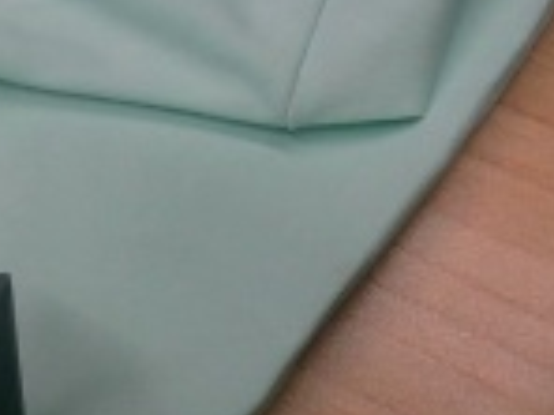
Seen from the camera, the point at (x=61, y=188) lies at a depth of 0.118 m.
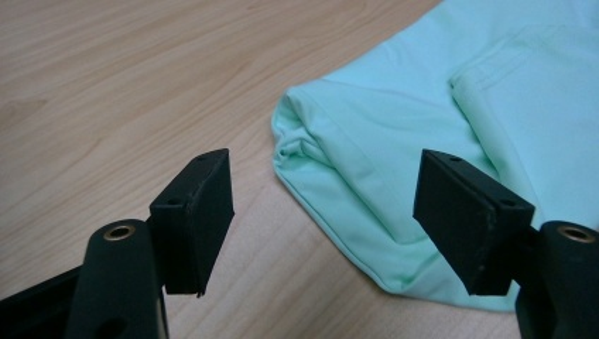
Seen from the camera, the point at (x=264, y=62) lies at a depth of 0.228 m.
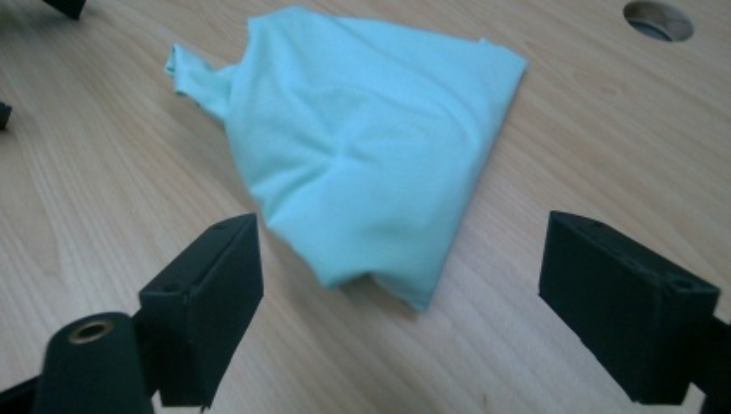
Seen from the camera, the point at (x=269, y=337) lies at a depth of 0.152 m.
